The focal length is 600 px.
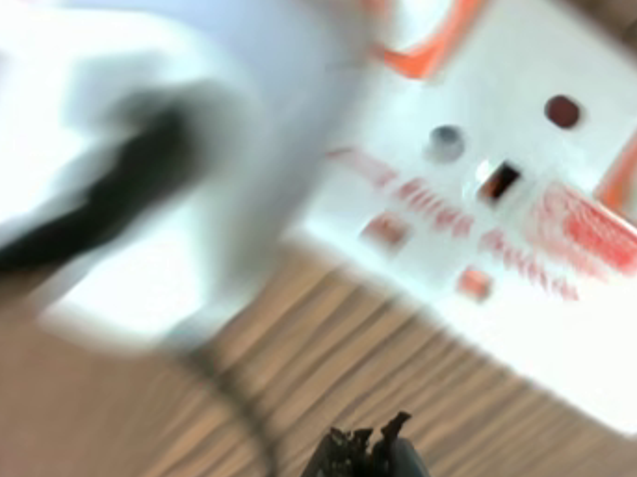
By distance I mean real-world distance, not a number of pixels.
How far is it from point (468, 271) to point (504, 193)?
0.02 m

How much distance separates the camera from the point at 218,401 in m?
0.21

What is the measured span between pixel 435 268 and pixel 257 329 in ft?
0.24

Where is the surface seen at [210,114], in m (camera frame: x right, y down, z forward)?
(-0.014, -0.017, 0.083)

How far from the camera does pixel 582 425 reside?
0.596ft

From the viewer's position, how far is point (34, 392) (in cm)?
22.8

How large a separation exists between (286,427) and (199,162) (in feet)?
0.47

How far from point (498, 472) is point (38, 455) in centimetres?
18.0

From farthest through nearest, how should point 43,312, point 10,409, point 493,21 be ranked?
point 10,409
point 43,312
point 493,21

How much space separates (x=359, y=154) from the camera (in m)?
0.12

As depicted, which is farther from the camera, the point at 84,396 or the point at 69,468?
the point at 69,468

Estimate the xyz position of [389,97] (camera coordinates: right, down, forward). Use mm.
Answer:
(13, -26, 111)

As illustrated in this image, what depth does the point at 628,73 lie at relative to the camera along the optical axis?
0.345 feet

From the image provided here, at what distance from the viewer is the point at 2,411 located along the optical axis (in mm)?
238

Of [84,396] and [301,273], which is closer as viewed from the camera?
[301,273]

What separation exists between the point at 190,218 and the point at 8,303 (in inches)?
5.36

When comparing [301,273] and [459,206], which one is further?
[301,273]

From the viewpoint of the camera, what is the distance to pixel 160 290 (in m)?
0.11

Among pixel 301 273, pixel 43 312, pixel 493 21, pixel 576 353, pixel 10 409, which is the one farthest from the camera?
pixel 10 409

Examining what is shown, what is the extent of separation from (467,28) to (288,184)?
4.2 centimetres

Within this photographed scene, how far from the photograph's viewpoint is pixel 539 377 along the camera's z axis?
0.456 ft

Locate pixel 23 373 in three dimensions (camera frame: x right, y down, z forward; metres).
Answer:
(-0.104, 0.048, 0.223)

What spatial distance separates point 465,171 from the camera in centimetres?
11.6
